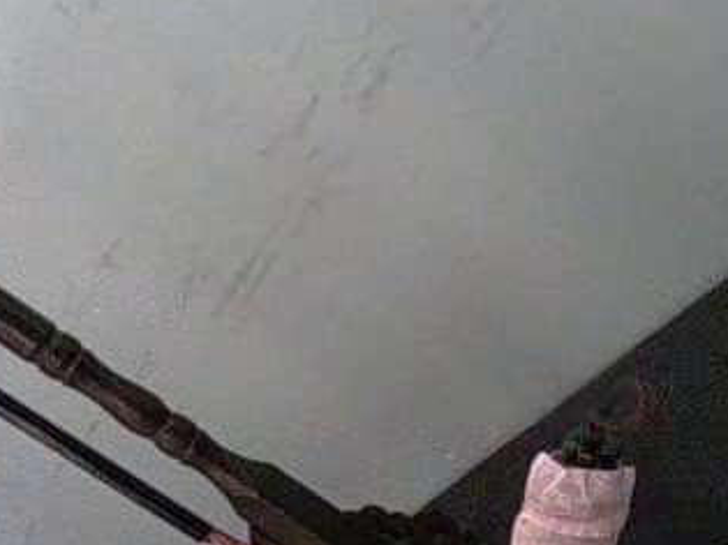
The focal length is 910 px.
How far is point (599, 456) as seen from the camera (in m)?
0.134

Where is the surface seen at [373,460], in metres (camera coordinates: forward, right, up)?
(0.499, 0.005, -0.105)

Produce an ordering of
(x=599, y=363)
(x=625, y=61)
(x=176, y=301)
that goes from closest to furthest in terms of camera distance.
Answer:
(x=625, y=61)
(x=599, y=363)
(x=176, y=301)

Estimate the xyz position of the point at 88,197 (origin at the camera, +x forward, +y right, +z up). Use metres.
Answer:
(0.440, -0.132, 0.035)

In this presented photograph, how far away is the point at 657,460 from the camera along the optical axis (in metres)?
0.343

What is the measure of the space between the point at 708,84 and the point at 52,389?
1.241 ft

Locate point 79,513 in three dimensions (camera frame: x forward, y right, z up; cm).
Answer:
(58.6, -19.0, -16.1)

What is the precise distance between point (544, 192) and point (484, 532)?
0.163 meters

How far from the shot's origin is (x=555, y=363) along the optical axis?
437mm

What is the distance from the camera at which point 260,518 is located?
10.53 inches

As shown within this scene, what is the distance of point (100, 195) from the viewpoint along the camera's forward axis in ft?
1.438

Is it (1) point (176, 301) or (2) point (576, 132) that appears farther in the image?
(1) point (176, 301)

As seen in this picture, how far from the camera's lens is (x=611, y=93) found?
0.365 meters

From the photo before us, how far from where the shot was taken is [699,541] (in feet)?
0.963

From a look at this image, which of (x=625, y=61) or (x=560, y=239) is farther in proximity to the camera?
(x=560, y=239)

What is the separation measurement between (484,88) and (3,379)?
12.97 inches

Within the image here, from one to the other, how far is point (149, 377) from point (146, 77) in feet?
0.574

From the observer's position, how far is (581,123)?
0.374m

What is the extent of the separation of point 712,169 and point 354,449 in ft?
0.771

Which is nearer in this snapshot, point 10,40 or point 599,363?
point 10,40

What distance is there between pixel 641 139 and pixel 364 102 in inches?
4.41

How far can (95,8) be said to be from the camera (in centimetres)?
38.7

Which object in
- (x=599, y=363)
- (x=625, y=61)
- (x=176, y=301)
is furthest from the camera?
(x=176, y=301)
